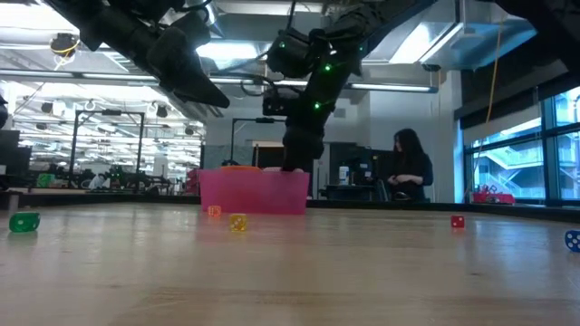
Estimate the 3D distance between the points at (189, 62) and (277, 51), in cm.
14.3
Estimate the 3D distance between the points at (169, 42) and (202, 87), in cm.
8.6
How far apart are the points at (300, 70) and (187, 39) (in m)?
0.19
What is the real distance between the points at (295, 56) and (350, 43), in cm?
8.4
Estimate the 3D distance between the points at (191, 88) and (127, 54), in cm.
9.5
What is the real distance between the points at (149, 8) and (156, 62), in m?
0.14
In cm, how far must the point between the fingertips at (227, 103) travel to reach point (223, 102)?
1.2
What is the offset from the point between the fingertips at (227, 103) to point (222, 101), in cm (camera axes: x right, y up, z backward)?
-0.6, 0.0, 1.1
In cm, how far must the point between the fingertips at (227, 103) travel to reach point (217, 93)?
2.2
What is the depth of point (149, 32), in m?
0.41
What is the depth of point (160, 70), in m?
0.35
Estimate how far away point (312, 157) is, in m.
0.43
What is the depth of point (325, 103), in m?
0.47
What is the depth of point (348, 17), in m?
0.44
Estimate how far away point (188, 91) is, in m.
0.42
